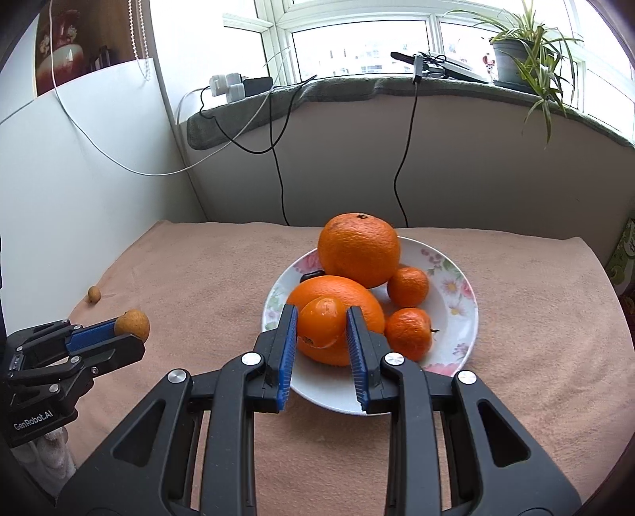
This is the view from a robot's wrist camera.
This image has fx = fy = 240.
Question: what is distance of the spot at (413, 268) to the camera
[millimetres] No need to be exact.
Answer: 206 millimeters

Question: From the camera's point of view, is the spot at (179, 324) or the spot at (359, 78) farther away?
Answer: the spot at (359, 78)

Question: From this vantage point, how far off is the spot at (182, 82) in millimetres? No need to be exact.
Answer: 443 millimeters

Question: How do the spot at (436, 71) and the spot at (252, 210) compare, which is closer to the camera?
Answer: the spot at (436, 71)

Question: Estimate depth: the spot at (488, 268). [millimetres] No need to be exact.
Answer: 230 millimeters

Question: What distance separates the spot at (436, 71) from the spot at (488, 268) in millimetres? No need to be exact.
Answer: 403 millimeters

